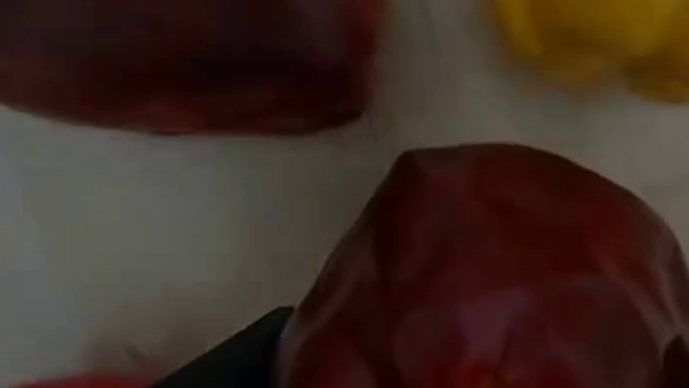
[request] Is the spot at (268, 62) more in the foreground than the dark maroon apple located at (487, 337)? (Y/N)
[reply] N
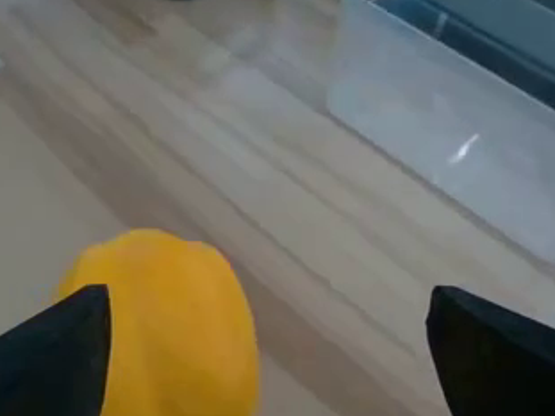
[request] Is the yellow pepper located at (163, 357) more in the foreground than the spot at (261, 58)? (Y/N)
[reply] Y
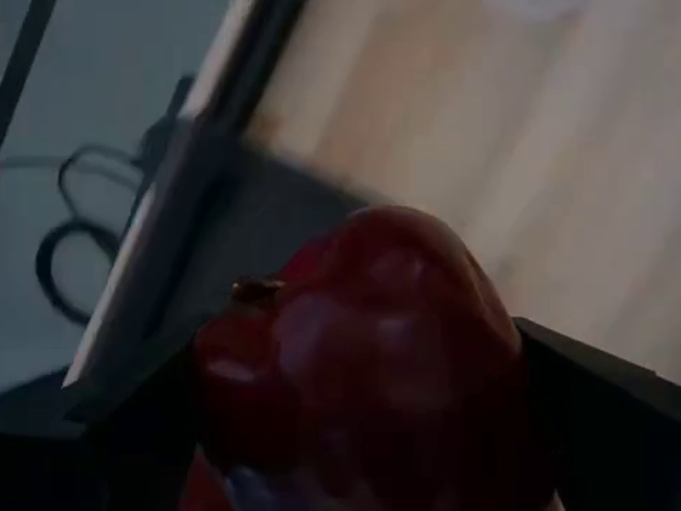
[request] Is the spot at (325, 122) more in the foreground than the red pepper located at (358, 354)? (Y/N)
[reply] N
